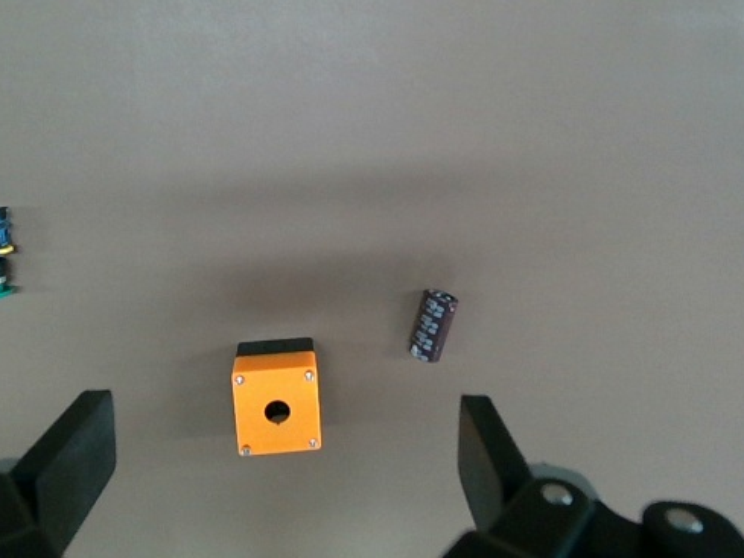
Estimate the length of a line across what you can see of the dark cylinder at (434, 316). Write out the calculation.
Actual size: about 6.7 cm
Endpoints: (421, 359), (443, 291)
Size in pixels = sqrt((443 - 421)^2 + (359 - 291)^2) = 71 px
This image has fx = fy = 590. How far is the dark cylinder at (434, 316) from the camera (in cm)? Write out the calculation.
Distance = focal length * actual size / size in pixels = 590 * 6.7 / 71 = 55.7 cm
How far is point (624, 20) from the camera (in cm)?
53.0
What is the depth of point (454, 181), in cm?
54.3
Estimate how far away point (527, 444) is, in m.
0.601
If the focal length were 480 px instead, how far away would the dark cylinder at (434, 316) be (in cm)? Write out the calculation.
Distance = focal length * actual size / size in pixels = 480 * 6.7 / 71 = 45.3 cm
